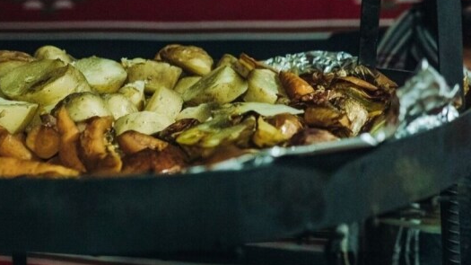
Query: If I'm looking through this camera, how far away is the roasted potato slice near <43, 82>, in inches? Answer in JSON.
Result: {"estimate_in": 44.1}
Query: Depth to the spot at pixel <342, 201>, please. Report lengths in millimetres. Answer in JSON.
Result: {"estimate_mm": 911}
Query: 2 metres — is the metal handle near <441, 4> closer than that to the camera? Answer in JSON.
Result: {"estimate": true}
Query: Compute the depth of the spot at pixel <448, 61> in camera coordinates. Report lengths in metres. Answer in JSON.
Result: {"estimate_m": 1.022}
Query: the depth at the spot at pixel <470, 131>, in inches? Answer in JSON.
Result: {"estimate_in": 40.3}
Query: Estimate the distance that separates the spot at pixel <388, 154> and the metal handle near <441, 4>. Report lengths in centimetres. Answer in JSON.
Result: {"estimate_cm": 16.9}
